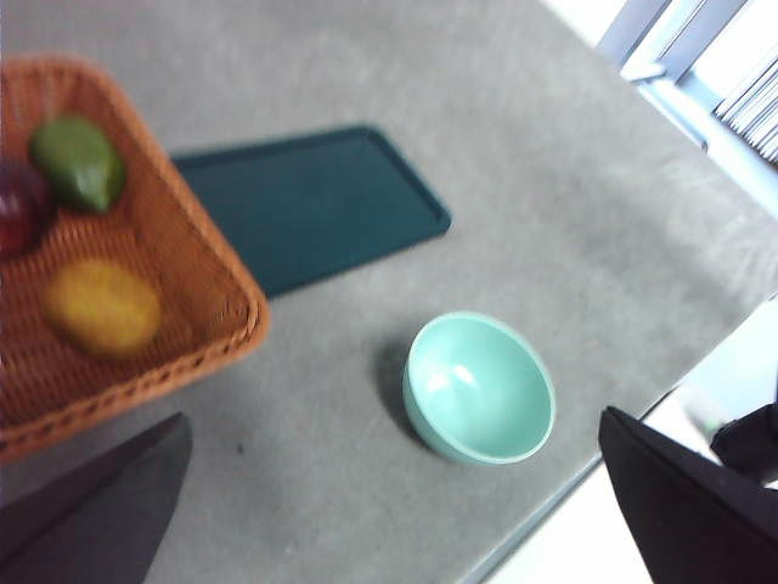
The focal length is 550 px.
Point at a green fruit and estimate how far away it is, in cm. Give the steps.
Pixel: (77, 163)
Edge pixels: (55, 121), (107, 210)
Span in the image = √((107 - 55)² + (210 - 121)²) = 103 px
Real span ≈ 7.0 cm
Distance from the camera = focal length × real span / span in the image = 550 × 7.0 / 103 = 37.4 cm
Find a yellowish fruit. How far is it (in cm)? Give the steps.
Pixel: (102, 307)
Edge pixels: (79, 344), (128, 270)
Span in the image = √((128 - 79)² + (344 - 270)²) = 89 px
Real span ≈ 5.5 cm
Distance from the camera = focal length × real span / span in the image = 550 × 5.5 / 89 = 34.0 cm
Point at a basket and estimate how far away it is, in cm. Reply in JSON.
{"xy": [207, 292], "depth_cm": 38.4}
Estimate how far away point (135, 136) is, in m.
0.411
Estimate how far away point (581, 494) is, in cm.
45.4
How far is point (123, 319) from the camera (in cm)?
33.7
